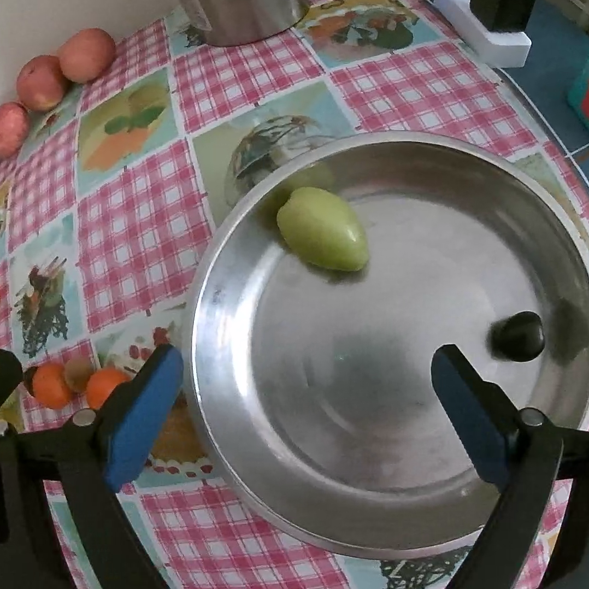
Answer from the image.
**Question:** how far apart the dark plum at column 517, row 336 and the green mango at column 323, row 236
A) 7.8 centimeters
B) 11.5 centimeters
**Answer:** B

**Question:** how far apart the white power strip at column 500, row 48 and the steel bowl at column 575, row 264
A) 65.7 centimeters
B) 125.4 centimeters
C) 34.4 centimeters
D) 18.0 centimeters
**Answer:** D

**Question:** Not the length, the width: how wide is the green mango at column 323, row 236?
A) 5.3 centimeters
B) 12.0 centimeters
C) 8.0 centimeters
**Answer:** A

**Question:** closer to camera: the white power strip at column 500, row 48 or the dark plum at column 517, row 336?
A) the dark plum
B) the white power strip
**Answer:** A

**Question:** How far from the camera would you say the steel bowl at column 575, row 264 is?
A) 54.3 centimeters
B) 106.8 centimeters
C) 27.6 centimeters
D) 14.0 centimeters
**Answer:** D

